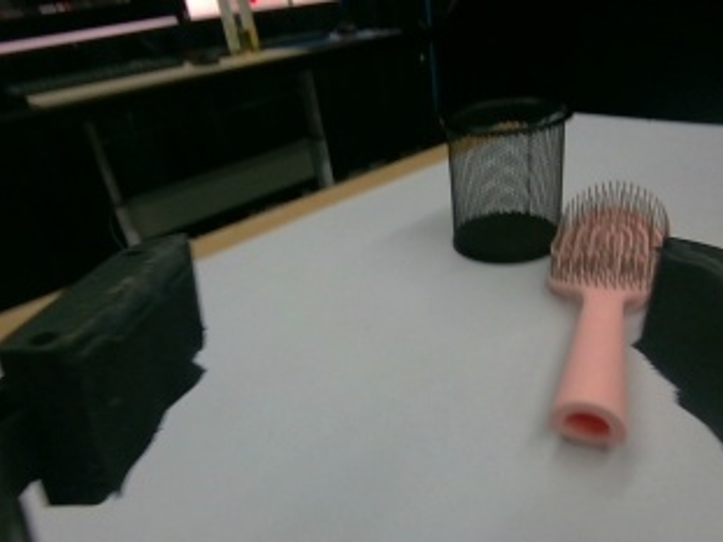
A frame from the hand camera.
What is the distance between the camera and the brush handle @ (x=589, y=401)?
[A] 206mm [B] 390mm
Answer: A
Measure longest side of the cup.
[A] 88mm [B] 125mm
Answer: B
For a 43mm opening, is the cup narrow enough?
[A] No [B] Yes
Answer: A
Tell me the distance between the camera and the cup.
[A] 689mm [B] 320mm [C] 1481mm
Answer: B
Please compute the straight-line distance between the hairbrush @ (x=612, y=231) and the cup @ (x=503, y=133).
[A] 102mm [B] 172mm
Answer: A
